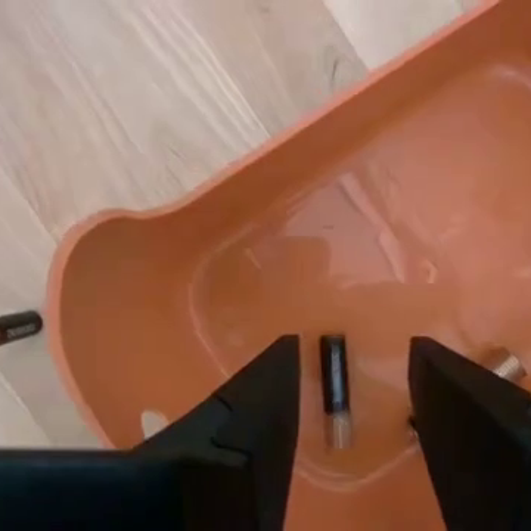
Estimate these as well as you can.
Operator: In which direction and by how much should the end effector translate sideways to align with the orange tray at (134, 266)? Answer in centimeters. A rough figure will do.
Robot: Left by 6 cm
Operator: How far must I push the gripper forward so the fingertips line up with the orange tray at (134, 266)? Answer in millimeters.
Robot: About 40 mm
